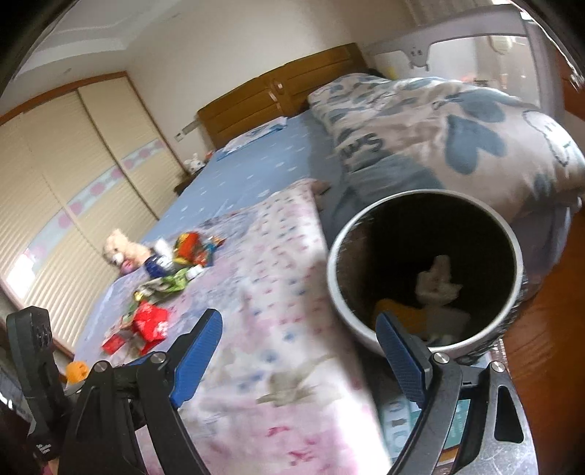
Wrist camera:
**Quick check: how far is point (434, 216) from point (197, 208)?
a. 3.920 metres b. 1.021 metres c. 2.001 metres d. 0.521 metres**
b

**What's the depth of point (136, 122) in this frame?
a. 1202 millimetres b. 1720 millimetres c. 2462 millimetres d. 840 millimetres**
b

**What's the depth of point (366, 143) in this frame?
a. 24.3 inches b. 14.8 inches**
b

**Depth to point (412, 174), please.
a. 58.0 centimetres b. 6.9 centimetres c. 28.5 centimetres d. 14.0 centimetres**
c

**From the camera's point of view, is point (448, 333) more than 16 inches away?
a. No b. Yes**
a

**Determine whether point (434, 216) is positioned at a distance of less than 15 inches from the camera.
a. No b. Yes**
b

